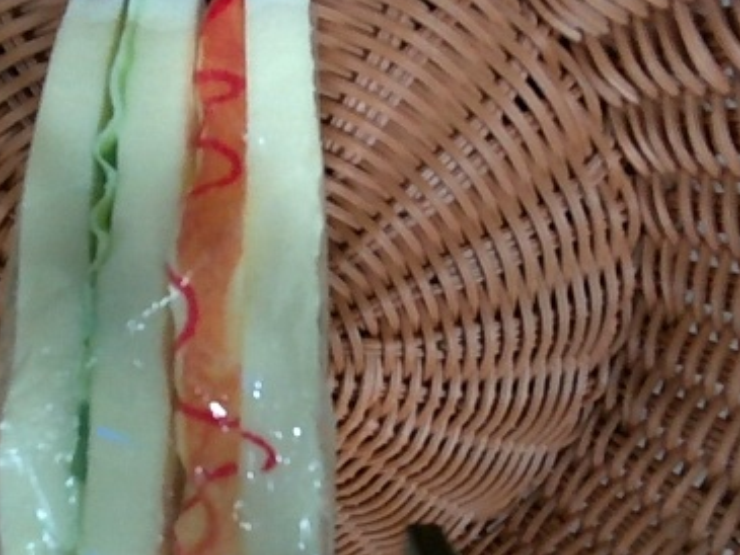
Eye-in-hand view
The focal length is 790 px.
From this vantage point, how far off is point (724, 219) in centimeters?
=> 17.5 cm
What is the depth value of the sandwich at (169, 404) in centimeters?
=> 12.0 cm
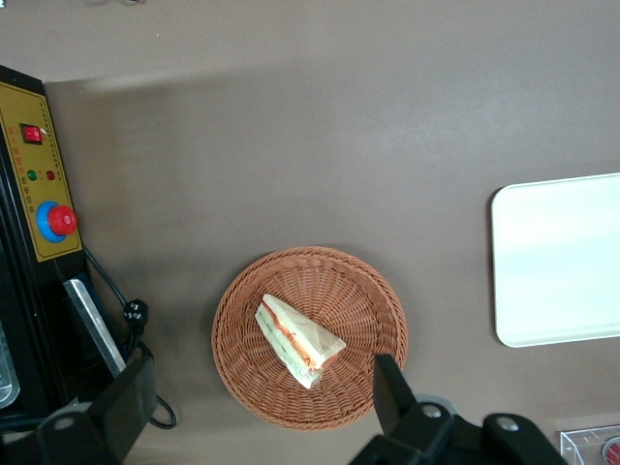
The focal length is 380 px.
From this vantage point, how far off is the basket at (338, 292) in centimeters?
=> 58.7 cm
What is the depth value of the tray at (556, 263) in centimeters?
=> 59.4 cm
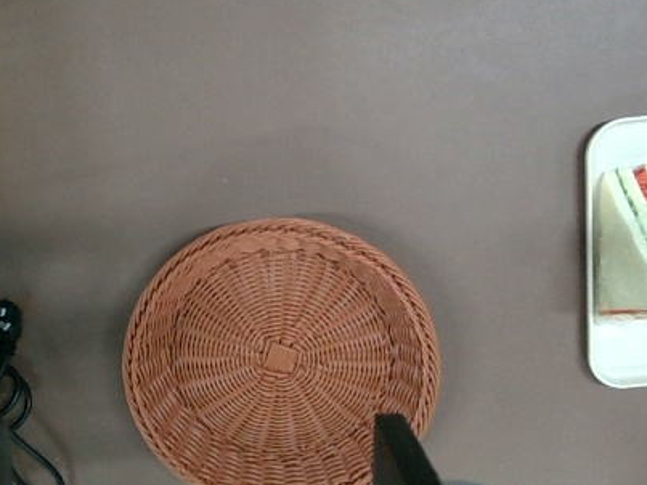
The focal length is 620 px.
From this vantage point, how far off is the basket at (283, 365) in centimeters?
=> 61.7 cm
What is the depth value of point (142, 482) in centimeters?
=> 65.6 cm
